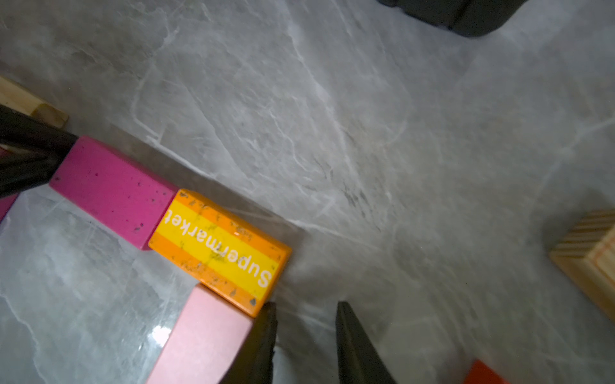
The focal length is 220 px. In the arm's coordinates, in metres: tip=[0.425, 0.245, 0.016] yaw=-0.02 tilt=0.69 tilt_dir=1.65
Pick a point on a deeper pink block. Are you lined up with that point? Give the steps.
Deeper pink block: pixel (110, 186)
Spot straight below the gripper: (307, 311)
Offset right in the picture ≈ -0.092 m
Offset up in the picture ≈ 0.052 m
Picture right, in the arm's axes = (cos(yaw), sin(yaw)) = (cos(-0.02), sin(-0.02)) = (1.000, -0.020)
Picture up, in the arm's axes = (-sin(yaw), cos(yaw)) = (0.020, 1.000)
Move = offset right * picture right + offset up * picture up = -0.092 * (1.000, -0.020) + 0.052 * (0.020, 1.000) = (-0.091, 0.054) m
Goal = tip + move = (0.425, 0.245) + (-0.091, 0.054) = (0.334, 0.299) m
Distance to move = sqrt((-0.091)^2 + 0.054^2) = 0.106 m
Lined up (within 0.02 m)? 0.106 >= 0.02, so no
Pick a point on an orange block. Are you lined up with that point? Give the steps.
Orange block: pixel (235, 259)
Spot straight below the gripper: (307, 311)
Offset right in the picture ≈ -0.029 m
Offset up in the picture ≈ 0.022 m
Picture right, in the arm's axes = (cos(yaw), sin(yaw)) = (cos(-0.02), sin(-0.02)) = (1.000, -0.020)
Picture up, in the arm's axes = (-sin(yaw), cos(yaw)) = (0.020, 1.000)
Move = offset right * picture right + offset up * picture up = -0.029 * (1.000, -0.020) + 0.022 * (0.020, 1.000) = (-0.029, 0.023) m
Goal = tip + move = (0.425, 0.245) + (-0.029, 0.023) = (0.396, 0.268) m
Distance to move = sqrt((-0.029)^2 + 0.023^2) = 0.037 m
Lined up (within 0.02 m)? 0.037 >= 0.02, so no
